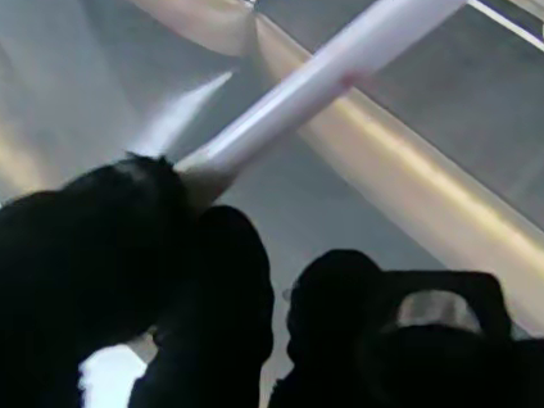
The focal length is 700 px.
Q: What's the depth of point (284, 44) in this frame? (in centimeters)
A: The camera is 49.1 centimeters from point (284, 44).
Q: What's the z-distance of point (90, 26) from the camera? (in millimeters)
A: I'd estimate 537 millimeters.
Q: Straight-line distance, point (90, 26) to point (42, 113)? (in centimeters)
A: Roughly 7.4 centimeters.
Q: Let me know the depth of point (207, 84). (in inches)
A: Roughly 19.6 inches from the viewpoint.
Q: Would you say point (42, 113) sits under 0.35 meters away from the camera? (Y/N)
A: N
